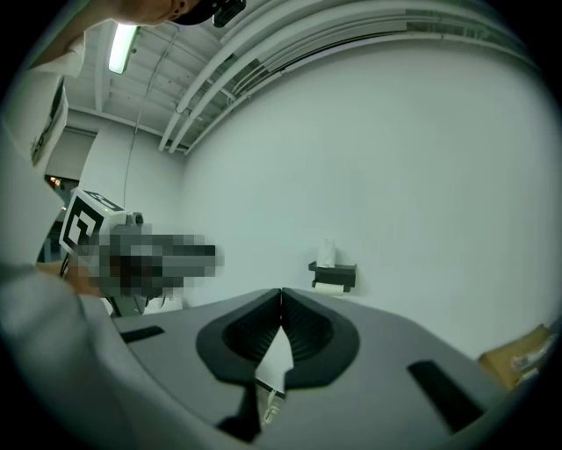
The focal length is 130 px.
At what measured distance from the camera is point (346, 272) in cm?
38.9

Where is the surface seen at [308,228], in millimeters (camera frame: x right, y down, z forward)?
(118, 25, 576)

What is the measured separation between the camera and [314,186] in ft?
1.907

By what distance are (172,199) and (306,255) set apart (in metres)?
2.011

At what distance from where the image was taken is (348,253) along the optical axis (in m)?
0.476

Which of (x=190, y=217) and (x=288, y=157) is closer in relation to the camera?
(x=288, y=157)

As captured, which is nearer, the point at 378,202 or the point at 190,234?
the point at 378,202

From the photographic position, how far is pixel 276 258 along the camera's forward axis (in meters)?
0.651

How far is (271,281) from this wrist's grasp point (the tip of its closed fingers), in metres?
0.599

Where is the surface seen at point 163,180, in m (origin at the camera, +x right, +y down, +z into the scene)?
(-1.686, -0.610, 1.476)

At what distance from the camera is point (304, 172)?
2.024ft

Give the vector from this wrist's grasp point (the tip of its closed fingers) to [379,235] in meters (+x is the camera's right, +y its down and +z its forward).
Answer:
(0.366, -0.010, 0.315)

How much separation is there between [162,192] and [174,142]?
2.316 feet

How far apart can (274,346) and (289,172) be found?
946 mm

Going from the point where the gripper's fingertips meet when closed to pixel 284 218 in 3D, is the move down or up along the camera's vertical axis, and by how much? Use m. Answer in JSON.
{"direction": "up", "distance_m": 0.077}

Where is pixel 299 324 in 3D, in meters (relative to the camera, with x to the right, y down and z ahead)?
(0.012, 0.070, 0.078)

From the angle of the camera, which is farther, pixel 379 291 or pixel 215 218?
pixel 215 218

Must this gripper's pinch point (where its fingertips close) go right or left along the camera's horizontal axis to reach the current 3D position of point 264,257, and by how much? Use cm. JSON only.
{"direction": "left", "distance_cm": 8.4}

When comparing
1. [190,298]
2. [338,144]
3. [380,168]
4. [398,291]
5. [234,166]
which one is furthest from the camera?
[190,298]

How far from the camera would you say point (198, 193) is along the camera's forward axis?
125.4cm

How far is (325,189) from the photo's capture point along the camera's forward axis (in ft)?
1.817

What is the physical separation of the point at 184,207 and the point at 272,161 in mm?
1411

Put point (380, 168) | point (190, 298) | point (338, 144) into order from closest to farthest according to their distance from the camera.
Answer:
point (380, 168) → point (338, 144) → point (190, 298)

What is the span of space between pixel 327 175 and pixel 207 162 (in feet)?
4.258

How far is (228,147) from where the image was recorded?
1040 millimetres

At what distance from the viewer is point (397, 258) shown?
37.7 cm

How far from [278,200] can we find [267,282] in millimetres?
435
